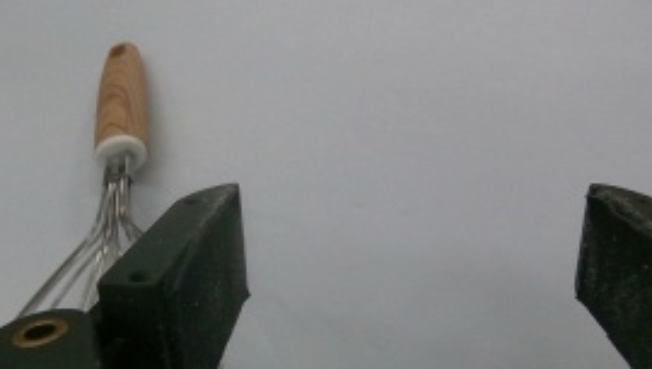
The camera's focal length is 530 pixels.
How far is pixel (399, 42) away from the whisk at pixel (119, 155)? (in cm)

15.6

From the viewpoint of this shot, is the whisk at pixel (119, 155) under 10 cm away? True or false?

False.

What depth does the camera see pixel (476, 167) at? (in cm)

20.2

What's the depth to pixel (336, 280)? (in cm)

17.1

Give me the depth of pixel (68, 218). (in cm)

21.9

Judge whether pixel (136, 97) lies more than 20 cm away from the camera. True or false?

True.

